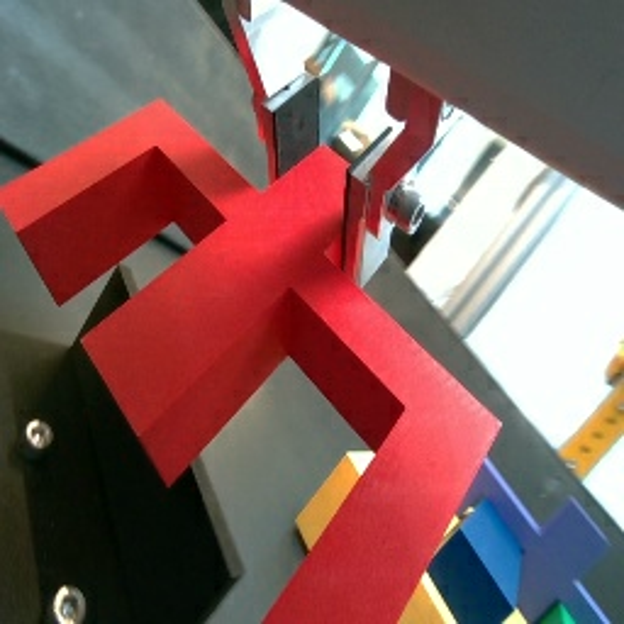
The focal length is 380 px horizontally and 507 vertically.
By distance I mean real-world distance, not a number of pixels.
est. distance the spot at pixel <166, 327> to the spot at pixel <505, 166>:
63.1cm.
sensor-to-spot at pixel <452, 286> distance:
59.6cm.
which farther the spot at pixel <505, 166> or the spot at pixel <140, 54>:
The spot at pixel <505, 166>.
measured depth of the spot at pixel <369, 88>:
76.1cm.
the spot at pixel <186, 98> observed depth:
38.9cm.
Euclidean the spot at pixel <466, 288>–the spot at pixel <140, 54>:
48.4cm.
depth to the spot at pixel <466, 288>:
57.8cm.
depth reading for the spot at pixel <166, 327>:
10.5cm.
